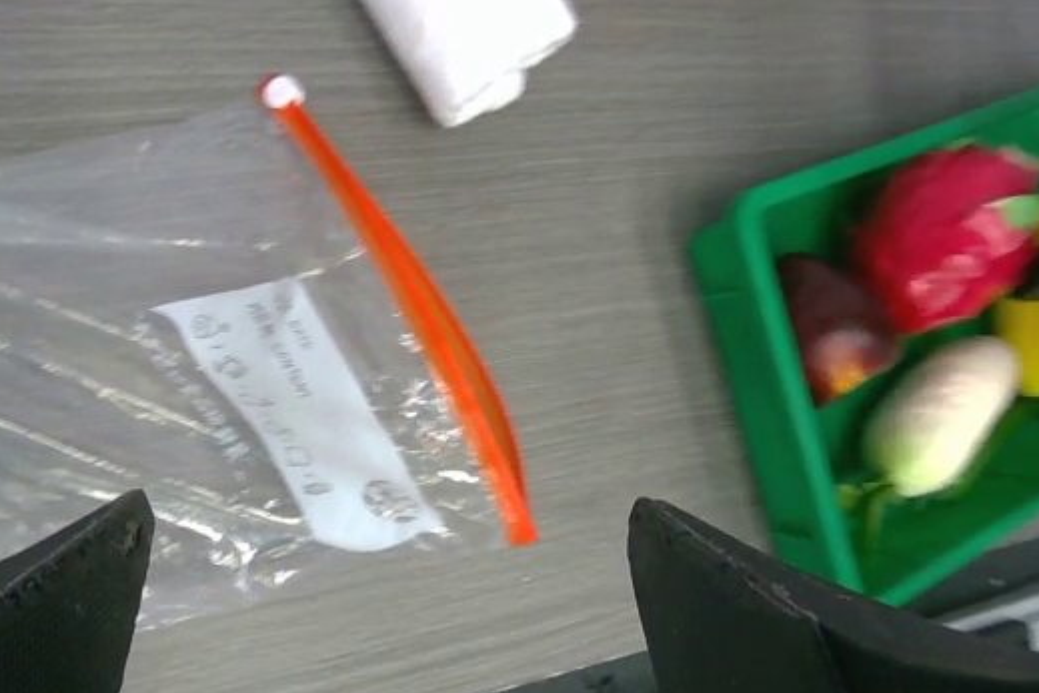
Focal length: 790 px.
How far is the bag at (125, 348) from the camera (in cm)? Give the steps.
True span ~ 22.4 cm
Endpoints: (84, 143), (180, 622)
Apparent span = sqrt((180 - 84)**2 + (622 - 143)**2) = 489 px
Distance = focal length * true span / apparent span = 790 * 22.4 / 489 = 36.2 cm
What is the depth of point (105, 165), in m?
0.354
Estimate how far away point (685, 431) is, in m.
0.463
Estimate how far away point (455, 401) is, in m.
0.310
